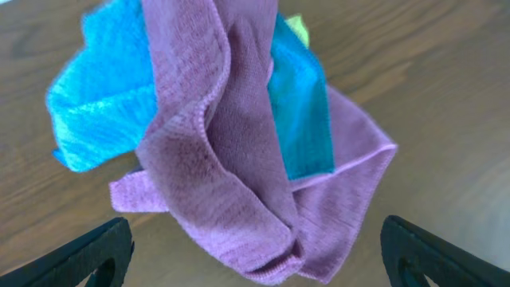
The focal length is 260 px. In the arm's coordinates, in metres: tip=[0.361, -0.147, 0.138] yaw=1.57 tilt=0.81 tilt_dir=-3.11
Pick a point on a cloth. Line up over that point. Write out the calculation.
Cloth: pixel (275, 226)
Spot straight below the gripper: (257, 242)
Error right in the picture ~ 0.013 m
Error up in the picture ~ 0.011 m
Picture right, in the arm's axes = (cos(yaw), sin(yaw)) = (cos(1.57), sin(1.57)) = (0.001, 1.000)
Picture up, in the arm's axes = (-sin(yaw), cos(yaw)) = (-1.000, 0.001)
Move = error right * picture right + error up * picture up = 0.013 * (0.001, 1.000) + 0.011 * (-1.000, 0.001) = (-0.011, 0.013) m
Goal = tip + move = (0.361, -0.147) + (-0.011, 0.013) = (0.350, -0.134) m
Distance to move = sqrt((-0.011)**2 + 0.013**2) = 0.017 m
Lined up before the move (within 0.02 m)? 0.017 < 0.02, so yes
